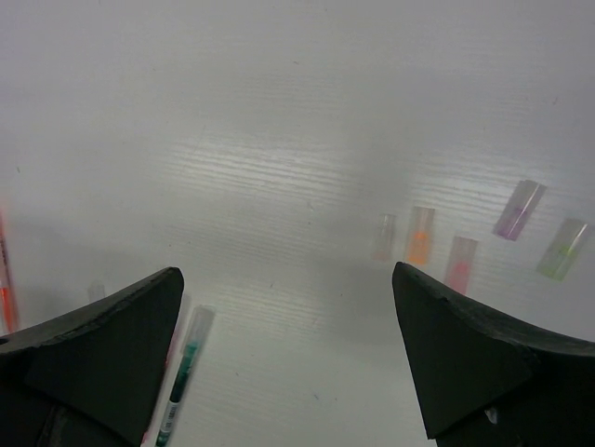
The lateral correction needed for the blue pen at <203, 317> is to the left.
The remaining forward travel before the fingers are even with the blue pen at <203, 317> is 54 mm.
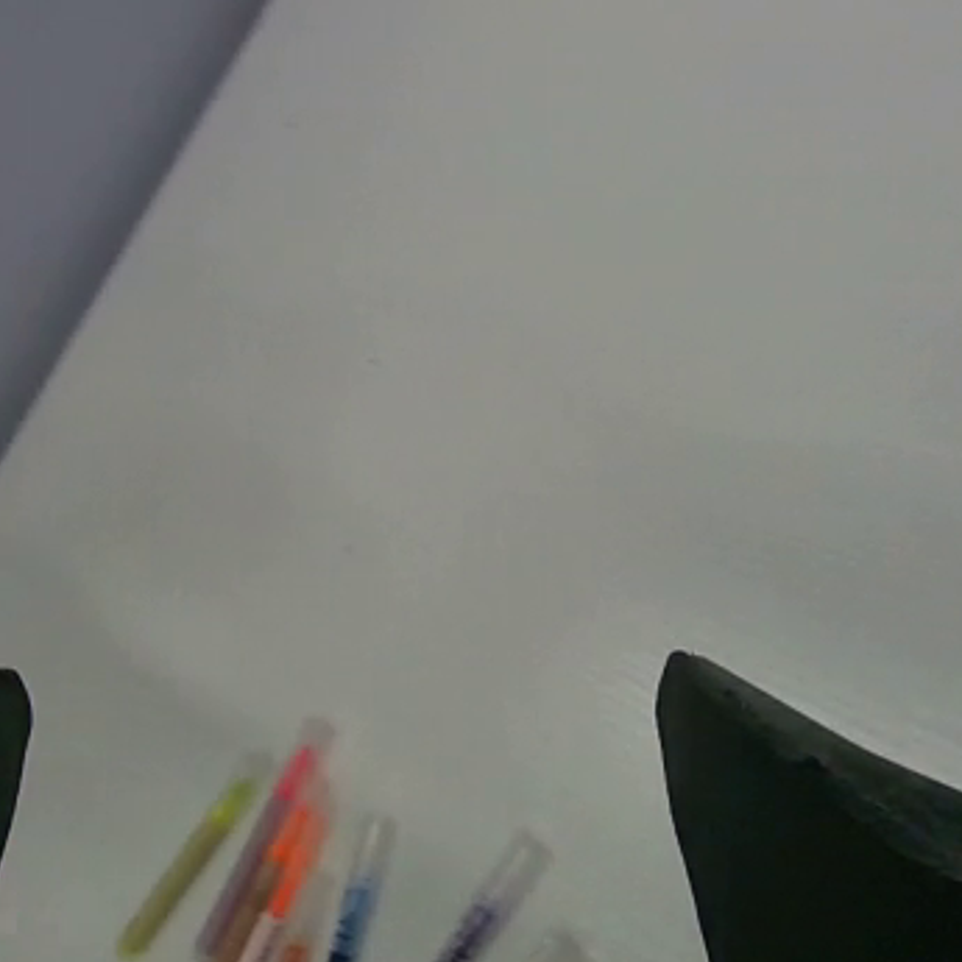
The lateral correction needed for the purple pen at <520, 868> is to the right.
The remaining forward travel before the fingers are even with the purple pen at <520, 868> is 85 mm.
